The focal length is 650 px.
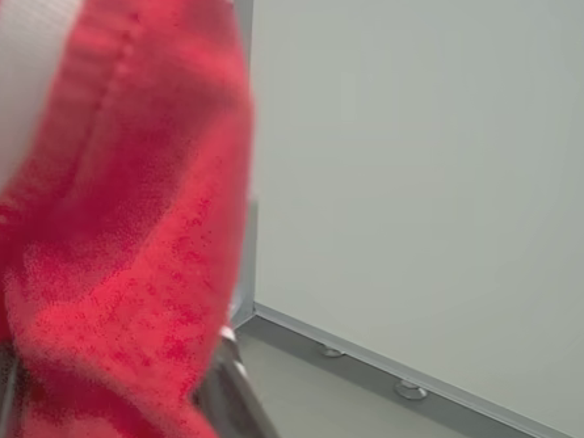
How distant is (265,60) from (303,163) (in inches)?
4.99

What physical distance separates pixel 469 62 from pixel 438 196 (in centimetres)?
13.6

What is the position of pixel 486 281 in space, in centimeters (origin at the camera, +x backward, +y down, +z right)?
(-75.7, 6.9, 19.6)

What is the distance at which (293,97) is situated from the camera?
2.589ft

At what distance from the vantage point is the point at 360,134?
30.16 inches

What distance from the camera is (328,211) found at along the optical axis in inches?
32.39

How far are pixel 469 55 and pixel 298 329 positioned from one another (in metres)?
0.413

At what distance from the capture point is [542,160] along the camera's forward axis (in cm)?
68.5

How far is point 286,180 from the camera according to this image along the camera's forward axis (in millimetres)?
837

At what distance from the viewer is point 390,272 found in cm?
81.3

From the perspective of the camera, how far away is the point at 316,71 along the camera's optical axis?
764mm

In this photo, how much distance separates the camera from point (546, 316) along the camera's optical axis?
73.8 cm

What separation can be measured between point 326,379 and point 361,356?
0.082 metres

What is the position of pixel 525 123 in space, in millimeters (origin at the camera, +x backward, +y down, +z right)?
(-680, -82, 202)

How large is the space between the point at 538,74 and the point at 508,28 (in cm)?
4.8

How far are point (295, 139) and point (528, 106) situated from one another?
0.241m

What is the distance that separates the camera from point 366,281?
0.832 metres

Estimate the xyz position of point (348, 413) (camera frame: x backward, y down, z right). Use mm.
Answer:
(-877, 257, 74)
